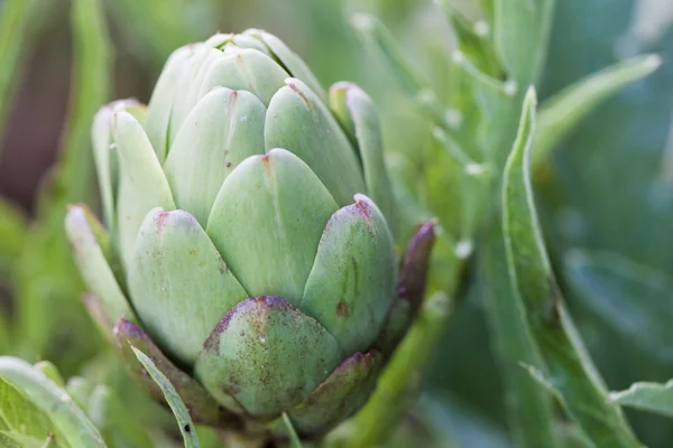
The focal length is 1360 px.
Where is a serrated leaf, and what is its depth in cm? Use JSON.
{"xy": [584, 101], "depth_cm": 37.0}
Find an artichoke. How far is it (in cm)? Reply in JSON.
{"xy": [248, 239], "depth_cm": 29.2}
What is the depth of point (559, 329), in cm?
32.7
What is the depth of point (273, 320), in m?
0.289
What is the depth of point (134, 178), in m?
0.305
